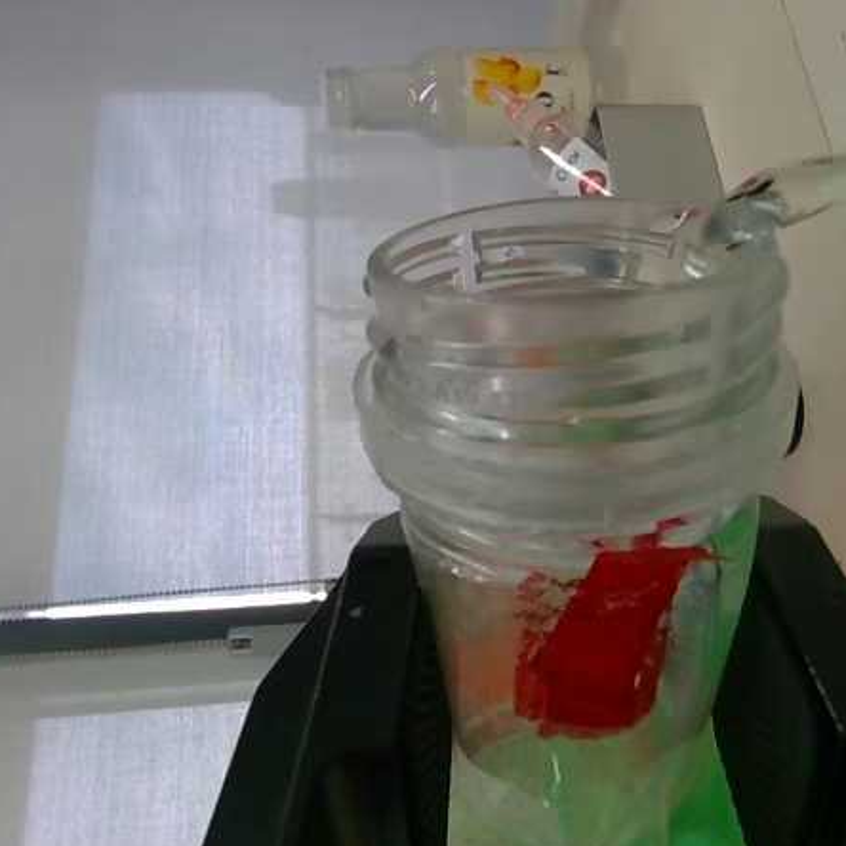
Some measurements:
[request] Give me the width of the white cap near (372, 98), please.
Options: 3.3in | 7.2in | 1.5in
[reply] 1.5in
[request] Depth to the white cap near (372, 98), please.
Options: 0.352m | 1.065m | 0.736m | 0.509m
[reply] 0.509m
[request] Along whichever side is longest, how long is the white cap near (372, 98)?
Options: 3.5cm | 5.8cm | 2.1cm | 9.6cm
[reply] 5.8cm
